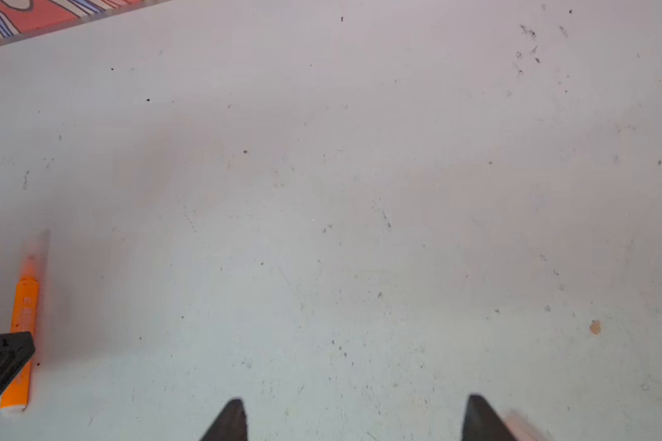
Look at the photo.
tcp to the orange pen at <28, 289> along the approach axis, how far 21.9 cm
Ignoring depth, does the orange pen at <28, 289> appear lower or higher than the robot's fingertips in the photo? higher
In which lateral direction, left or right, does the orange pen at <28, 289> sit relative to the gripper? left
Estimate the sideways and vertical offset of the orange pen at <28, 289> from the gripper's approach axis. left by 26.5 cm, down by 14.9 cm
